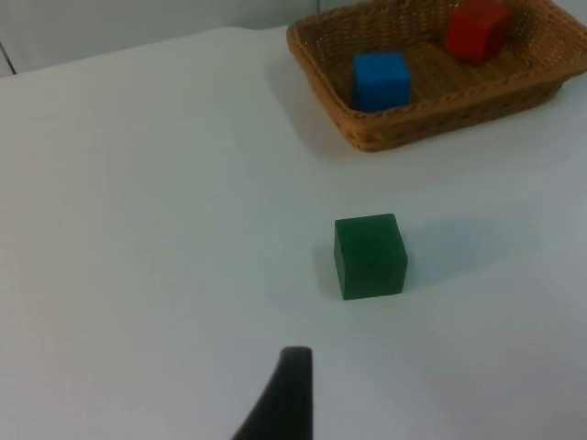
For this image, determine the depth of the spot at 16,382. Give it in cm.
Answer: 42.6 cm from the camera.
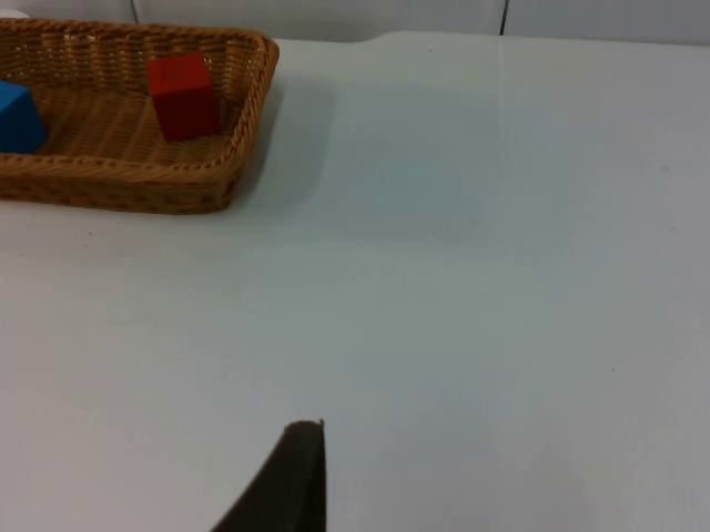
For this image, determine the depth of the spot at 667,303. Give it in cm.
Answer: 48.6 cm from the camera.
